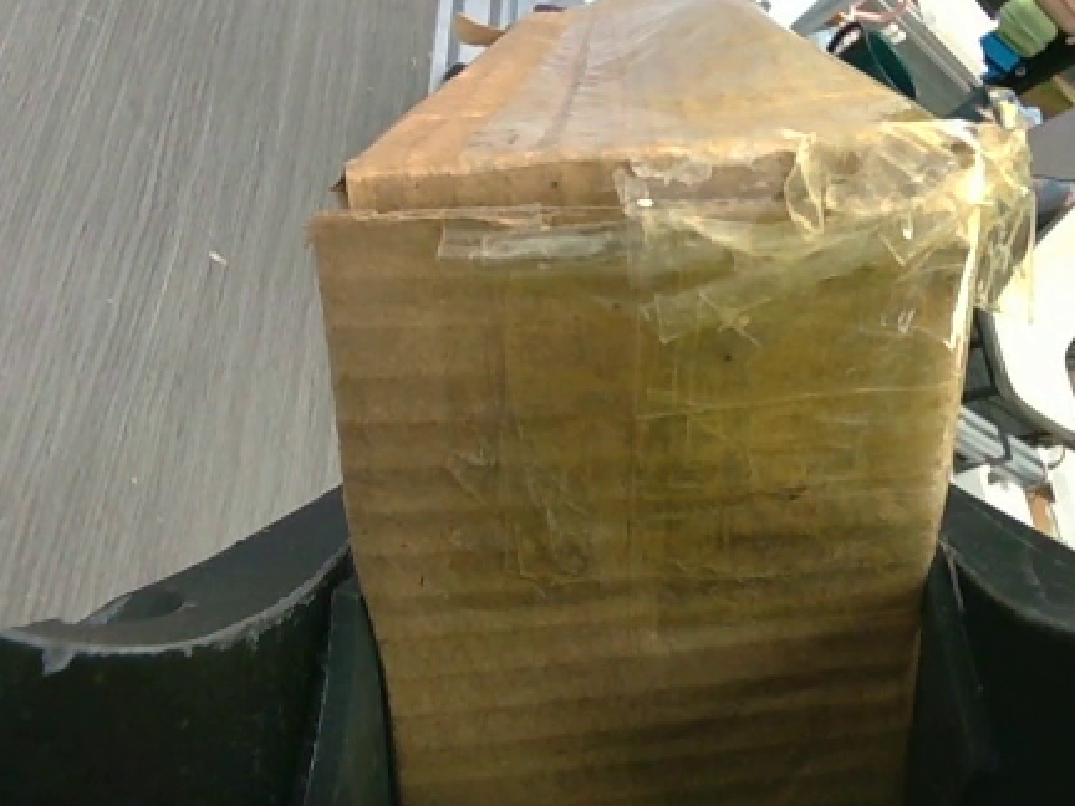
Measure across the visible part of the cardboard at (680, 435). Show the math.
Physical size: about 5.2 cm
Endpoints: (343, 437), (950, 434)
Apparent size = sqrt((950 - 343)^2 + (437 - 434)^2) = 607 px
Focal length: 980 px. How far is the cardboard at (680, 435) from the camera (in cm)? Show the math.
Depth = focal length * physical size / apparent size = 980 * 5.2 / 607 = 8.4 cm
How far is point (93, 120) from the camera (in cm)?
42.5
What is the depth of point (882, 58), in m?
0.990
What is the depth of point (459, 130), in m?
0.089
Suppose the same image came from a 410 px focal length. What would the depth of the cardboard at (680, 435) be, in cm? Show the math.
Depth = focal length * physical size / apparent size = 410 * 5.2 / 607 = 3.5 cm
